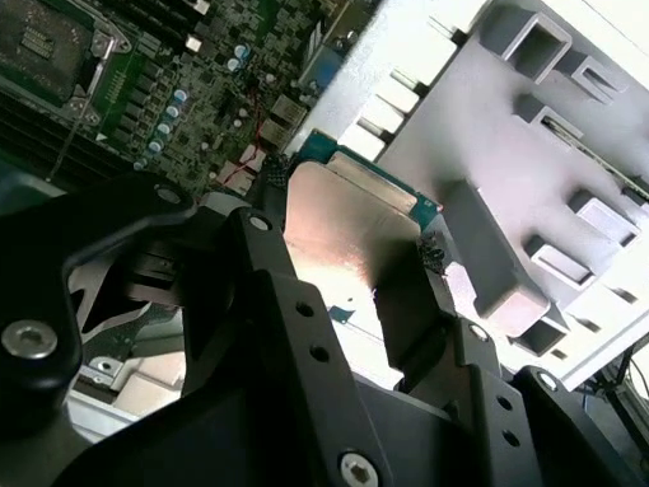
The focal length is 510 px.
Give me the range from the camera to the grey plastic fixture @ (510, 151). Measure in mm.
372
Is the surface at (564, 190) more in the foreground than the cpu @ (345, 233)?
no
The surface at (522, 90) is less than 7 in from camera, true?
no
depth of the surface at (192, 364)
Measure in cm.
10.1
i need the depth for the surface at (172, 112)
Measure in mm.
330
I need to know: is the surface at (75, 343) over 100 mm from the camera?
no
